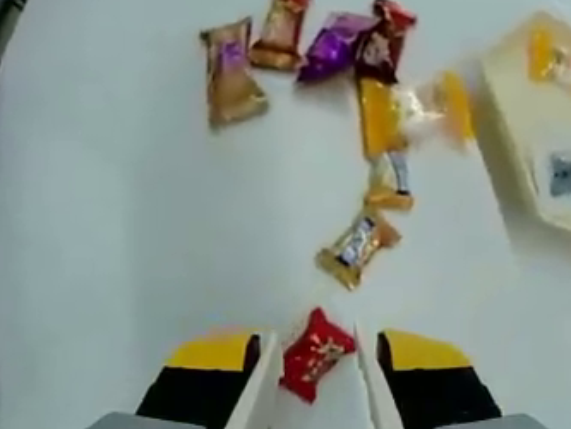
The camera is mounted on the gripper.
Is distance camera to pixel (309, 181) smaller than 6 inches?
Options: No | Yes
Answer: No
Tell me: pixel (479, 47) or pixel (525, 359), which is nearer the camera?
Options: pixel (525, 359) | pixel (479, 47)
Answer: pixel (525, 359)
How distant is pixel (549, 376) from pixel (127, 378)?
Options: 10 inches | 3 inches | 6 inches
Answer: 10 inches
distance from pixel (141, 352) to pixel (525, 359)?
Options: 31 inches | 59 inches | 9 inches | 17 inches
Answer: 9 inches
